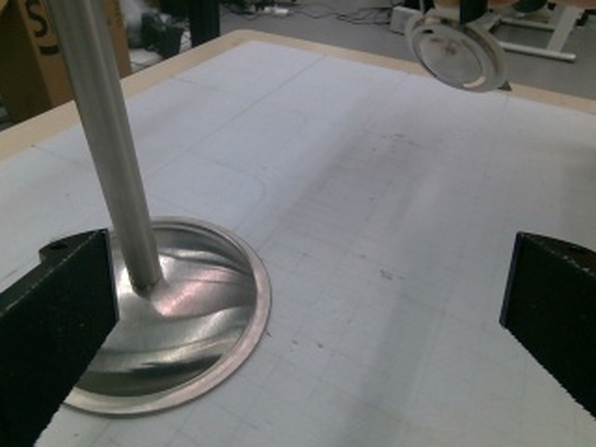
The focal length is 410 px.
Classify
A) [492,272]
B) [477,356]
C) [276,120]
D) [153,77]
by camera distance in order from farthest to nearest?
[153,77] → [276,120] → [492,272] → [477,356]

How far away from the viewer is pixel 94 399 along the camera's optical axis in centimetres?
19.1

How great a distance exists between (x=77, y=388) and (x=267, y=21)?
3.060 meters

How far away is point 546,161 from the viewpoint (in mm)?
411

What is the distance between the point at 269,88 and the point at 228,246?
28.3 cm

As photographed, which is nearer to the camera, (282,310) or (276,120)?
(282,310)

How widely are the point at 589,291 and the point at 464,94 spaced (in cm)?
51.5

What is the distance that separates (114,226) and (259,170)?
17.7cm

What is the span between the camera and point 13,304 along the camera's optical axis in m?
0.060

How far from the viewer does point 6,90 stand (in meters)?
1.407

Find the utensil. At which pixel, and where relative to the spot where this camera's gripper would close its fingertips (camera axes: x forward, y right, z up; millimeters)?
(457, 51), offset (157, 102, 120)

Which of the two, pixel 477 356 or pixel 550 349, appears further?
pixel 477 356

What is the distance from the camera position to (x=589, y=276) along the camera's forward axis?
7.1cm

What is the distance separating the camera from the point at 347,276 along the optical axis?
0.894 feet

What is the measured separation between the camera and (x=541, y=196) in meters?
0.364

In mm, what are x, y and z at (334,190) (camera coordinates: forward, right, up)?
(345, 30, 28)

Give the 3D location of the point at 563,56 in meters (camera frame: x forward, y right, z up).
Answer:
(2.569, 1.609, 1.016)

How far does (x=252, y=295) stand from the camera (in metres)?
0.251
